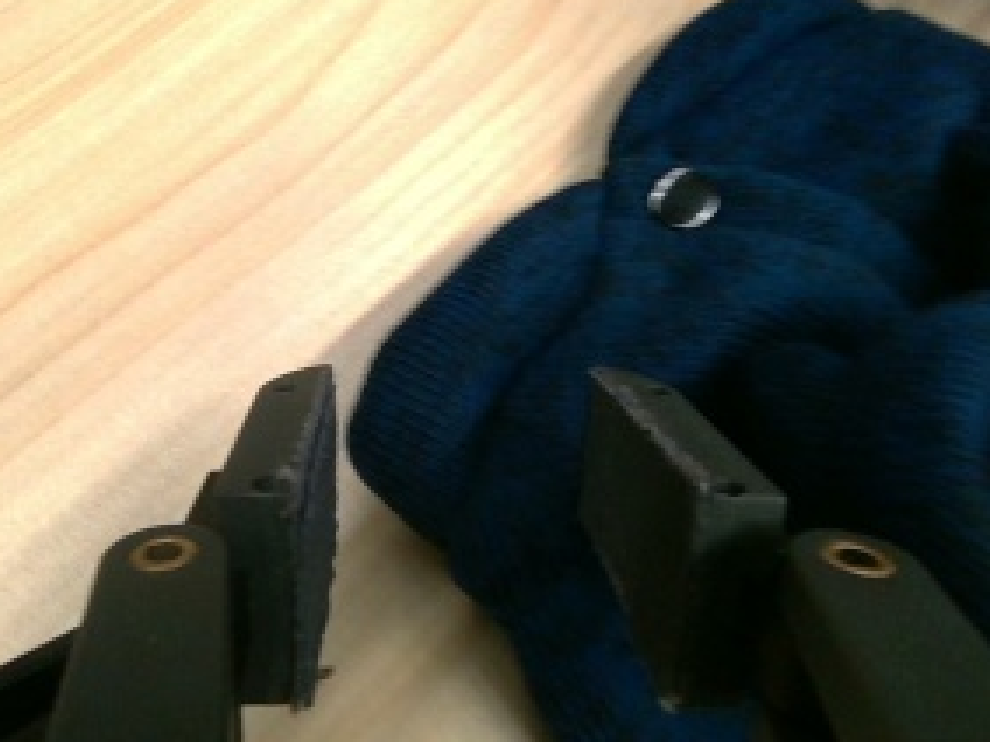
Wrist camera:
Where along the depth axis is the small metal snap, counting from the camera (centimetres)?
It's about 14.3 cm away.
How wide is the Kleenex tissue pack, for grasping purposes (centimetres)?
I can't answer that: there isn't a Kleenex tissue pack in the photo.
